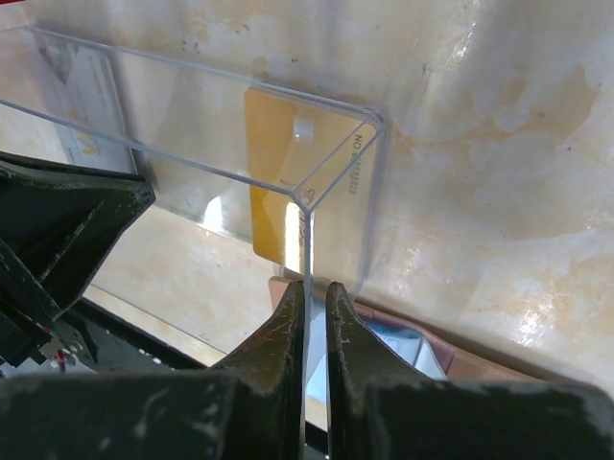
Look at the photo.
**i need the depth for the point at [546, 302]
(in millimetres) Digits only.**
157

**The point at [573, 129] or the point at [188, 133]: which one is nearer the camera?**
point at [573, 129]

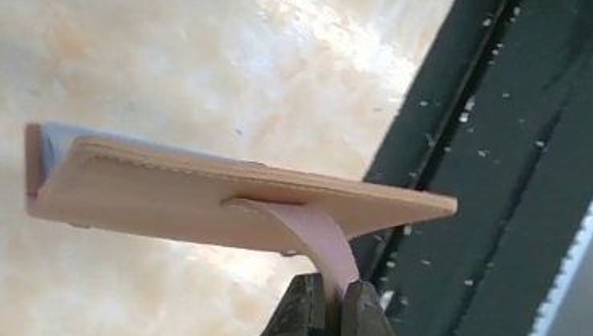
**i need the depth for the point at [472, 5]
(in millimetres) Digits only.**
433

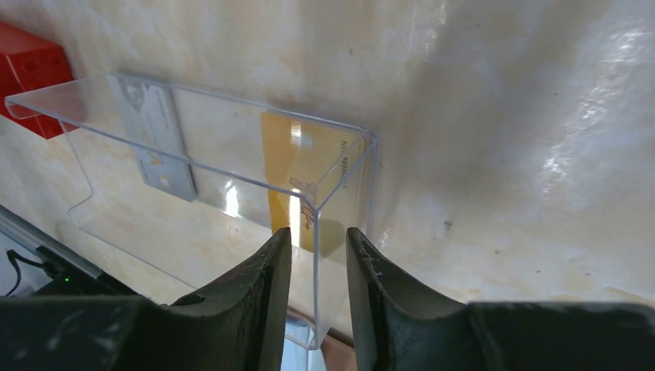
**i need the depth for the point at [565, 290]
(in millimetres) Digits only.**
153

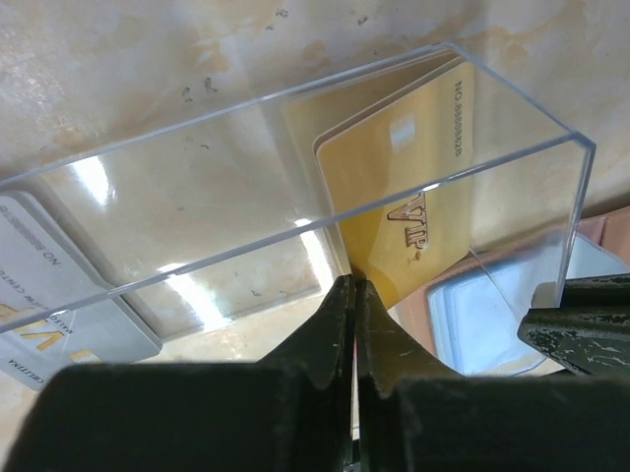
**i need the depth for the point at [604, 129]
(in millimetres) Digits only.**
156

